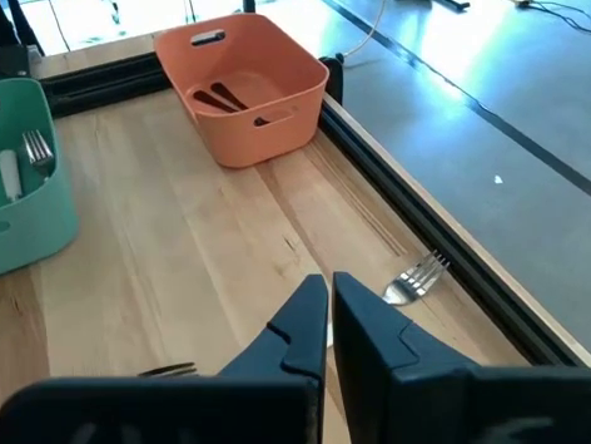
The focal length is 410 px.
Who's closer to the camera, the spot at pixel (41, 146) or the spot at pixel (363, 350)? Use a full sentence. Between the spot at pixel (41, 146) and the spot at pixel (363, 350), the lens is nearest to the spot at pixel (363, 350).
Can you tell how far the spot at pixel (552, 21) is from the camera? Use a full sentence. Relative to the camera, the spot at pixel (552, 21) sits at a depth of 2.56 meters.
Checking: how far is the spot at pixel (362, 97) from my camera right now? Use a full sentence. The z-distance from the camera to the spot at pixel (362, 97) is 2.07 meters.
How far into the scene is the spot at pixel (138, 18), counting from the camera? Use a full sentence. From the lens, the spot at pixel (138, 18) is about 2.66 meters away.
